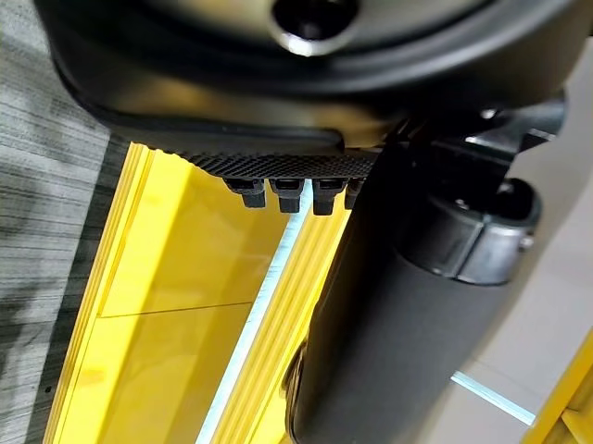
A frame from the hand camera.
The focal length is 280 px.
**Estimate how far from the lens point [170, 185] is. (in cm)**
50.5 cm from the camera.

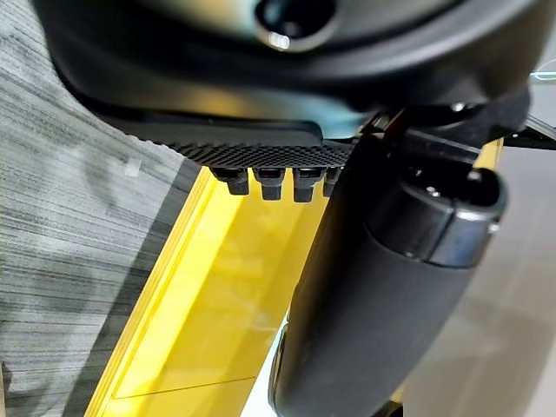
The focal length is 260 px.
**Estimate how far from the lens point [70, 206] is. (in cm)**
52.0 cm from the camera.

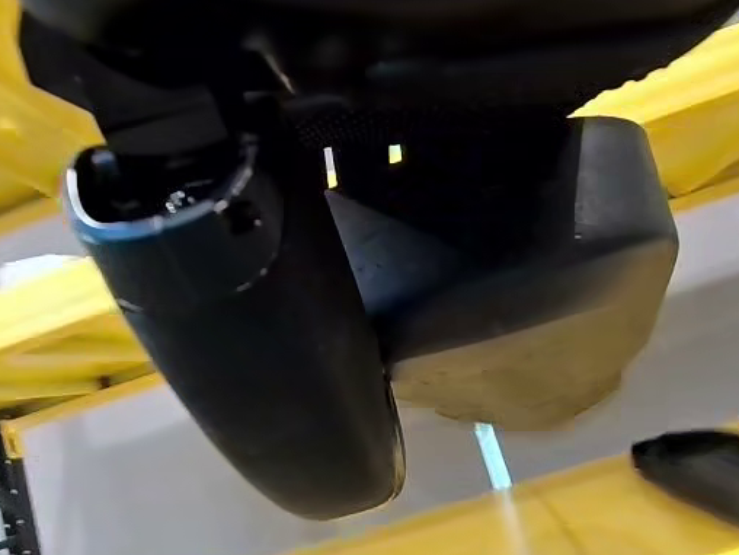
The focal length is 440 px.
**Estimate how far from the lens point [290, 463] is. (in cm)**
7.2 cm from the camera.

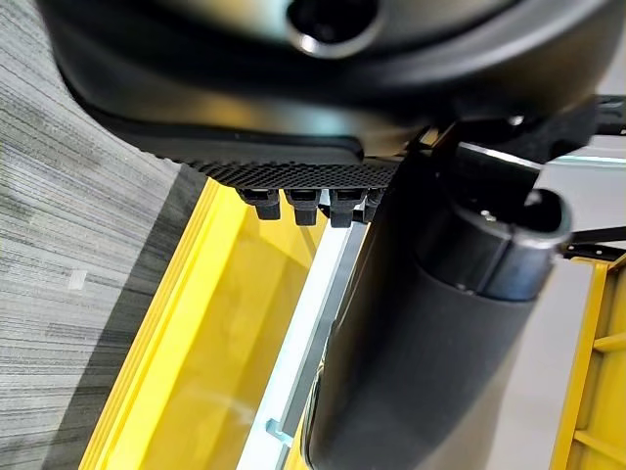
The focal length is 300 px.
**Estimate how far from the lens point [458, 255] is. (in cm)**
5.4 cm from the camera.

